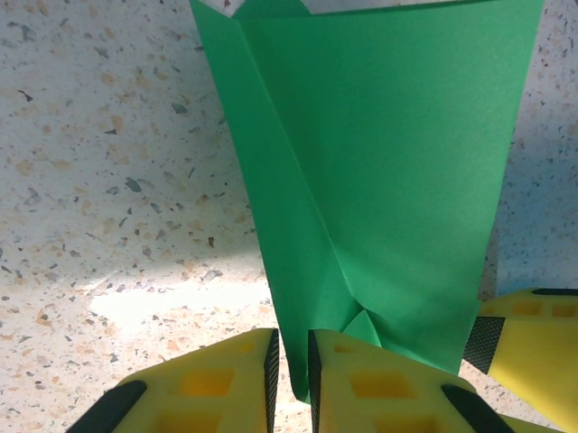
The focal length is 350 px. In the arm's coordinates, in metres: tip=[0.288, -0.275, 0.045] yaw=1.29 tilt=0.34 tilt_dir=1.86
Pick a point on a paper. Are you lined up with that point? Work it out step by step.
Paper: at (380, 162)
Spot straight below the gripper: (287, 330)
Offset right in the image: about 0.030 m
Offset up in the image: about 0.045 m
Image right, in the arm's axes = (cos(yaw), sin(yaw)) = (cos(1.29), sin(1.29)) = (0.277, 0.961)
Image up, in the arm's axes = (-sin(yaw), cos(yaw)) = (-0.961, 0.277)
Move = offset right * image right + offset up * image up = 0.030 * (0.277, 0.961) + 0.045 * (-0.961, 0.277) = (-0.035, 0.041) m
Target = tip + move = (0.288, -0.275) + (-0.035, 0.041) = (0.253, -0.234) m
Length of the move = sqrt((-0.035)^2 + 0.041^2) = 0.054 m
Lined up (within 0.02 m)? 0.054 >= 0.02, so no
